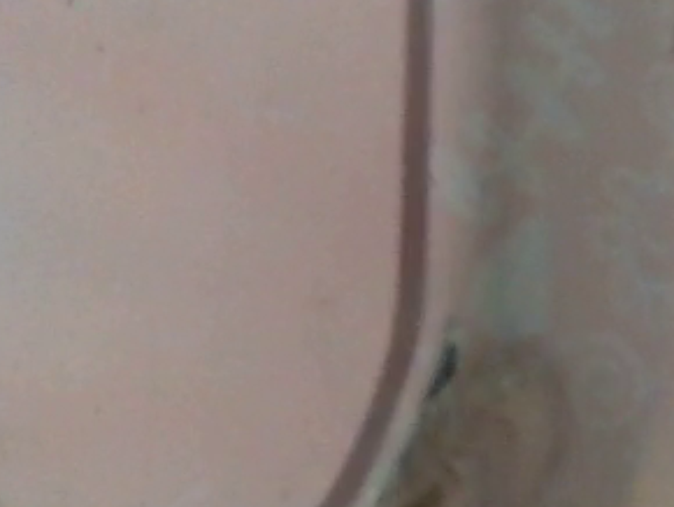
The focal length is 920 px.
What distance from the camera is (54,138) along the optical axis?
87mm

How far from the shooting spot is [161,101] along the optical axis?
7.6 cm

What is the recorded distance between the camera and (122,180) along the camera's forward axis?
7.9 cm

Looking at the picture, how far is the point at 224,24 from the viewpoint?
7.1 cm

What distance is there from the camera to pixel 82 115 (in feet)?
0.28

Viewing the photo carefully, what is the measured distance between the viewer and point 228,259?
0.07 metres
